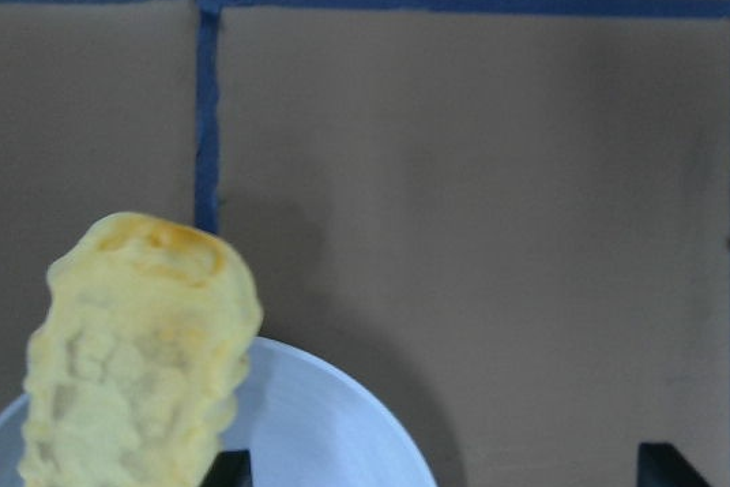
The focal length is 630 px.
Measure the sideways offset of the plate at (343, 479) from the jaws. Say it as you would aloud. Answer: Left: three centimetres
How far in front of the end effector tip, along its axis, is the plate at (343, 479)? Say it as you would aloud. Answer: Eleven centimetres
